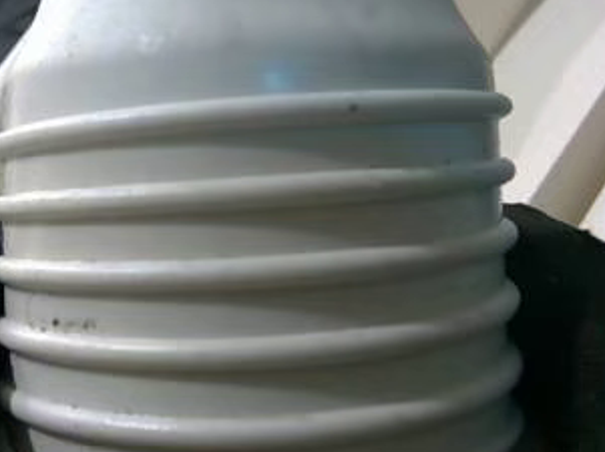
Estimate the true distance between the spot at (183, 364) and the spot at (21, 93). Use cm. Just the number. 3.1
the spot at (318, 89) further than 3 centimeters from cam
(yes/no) yes
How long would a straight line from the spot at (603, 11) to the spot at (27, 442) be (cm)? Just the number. 23.0
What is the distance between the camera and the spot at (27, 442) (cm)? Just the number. 7.4
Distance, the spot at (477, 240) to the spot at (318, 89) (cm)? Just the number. 1.9
